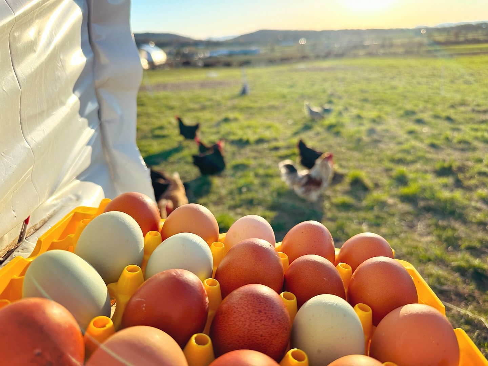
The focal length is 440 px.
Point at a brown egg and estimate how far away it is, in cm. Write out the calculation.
Pixel: (169, 304)
Endpoints: (126, 307), (208, 302)
Apparent span = sqrt((208 - 126)^2 + (307 - 302)^2) = 82 px
Actual span ≈ 4.2 cm
Depth = focal length * actual span / apparent span = 440 * 4.2 / 82 = 22.5 cm
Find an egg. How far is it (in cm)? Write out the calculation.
Pixel: (67, 285)
Endpoints: (31, 263), (109, 310)
Apparent span = sqrt((109 - 31)^2 + (310 - 263)^2) = 91 px
Actual span ≈ 4.8 cm
Depth = focal length * actual span / apparent span = 440 * 4.8 / 91 = 23.2 cm
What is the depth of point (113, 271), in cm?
25.5
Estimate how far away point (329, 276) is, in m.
0.244
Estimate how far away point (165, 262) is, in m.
0.249
